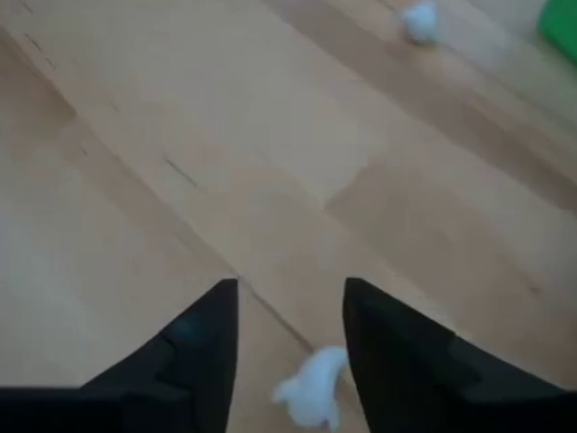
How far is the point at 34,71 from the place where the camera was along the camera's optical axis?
19.5cm

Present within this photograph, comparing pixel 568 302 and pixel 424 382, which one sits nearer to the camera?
pixel 424 382

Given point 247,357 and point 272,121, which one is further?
point 272,121

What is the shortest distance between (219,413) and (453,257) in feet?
0.451

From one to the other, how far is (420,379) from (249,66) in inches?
6.94

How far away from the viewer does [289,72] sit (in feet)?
0.700

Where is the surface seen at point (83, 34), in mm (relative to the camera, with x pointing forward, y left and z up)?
(207, 101, 89)

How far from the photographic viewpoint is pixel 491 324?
17.8cm

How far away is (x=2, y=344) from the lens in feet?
0.489

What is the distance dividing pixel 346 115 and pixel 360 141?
1.5 cm

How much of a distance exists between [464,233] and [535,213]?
0.036 m

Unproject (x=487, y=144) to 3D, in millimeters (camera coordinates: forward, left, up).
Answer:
(212, -92, 34)

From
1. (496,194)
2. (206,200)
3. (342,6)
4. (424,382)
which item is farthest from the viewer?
(342,6)

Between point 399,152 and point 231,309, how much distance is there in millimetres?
142

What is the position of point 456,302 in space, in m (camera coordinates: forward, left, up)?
(0.179, -0.066, -0.034)

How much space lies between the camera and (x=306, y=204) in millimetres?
187

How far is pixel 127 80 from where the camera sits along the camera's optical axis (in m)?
0.200

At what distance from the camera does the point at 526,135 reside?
217 mm

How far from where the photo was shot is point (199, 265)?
0.559ft

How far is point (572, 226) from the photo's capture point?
0.200 m

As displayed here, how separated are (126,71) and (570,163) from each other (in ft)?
0.699

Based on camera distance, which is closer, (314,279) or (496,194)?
(314,279)

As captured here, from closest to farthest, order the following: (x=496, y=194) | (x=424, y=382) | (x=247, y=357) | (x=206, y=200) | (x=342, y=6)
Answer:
(x=424, y=382), (x=247, y=357), (x=206, y=200), (x=496, y=194), (x=342, y=6)
